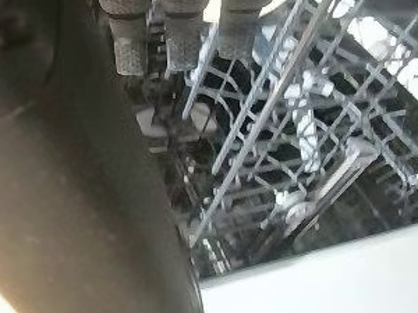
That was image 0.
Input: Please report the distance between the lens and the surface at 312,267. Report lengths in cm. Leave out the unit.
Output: 42.9
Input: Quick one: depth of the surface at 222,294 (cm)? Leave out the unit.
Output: 37.3
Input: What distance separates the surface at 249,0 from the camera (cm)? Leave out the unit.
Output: 12.4
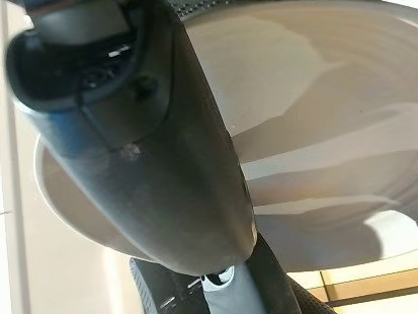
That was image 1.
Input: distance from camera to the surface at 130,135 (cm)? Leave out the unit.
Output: 5.7
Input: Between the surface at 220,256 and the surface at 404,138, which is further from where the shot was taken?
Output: surface at 404,138
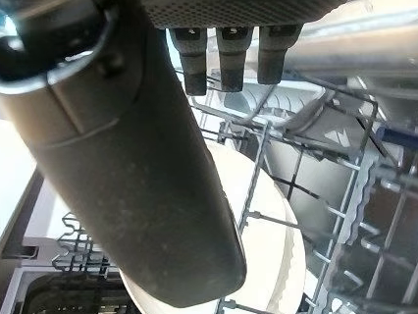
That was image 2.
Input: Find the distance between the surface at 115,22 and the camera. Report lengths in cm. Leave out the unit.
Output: 4.8
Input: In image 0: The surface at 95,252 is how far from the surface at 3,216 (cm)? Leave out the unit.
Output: 1.4
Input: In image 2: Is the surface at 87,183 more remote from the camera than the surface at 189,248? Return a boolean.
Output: False
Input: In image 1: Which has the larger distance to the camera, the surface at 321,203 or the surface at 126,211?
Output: surface at 321,203
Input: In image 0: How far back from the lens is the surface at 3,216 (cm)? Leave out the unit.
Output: 5.2
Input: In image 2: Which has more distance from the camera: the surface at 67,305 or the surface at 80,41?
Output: surface at 67,305
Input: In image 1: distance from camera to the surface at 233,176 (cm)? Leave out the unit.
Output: 7.7
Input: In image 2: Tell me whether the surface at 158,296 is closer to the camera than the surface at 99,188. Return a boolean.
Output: False
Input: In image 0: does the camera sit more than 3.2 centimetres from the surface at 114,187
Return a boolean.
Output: True
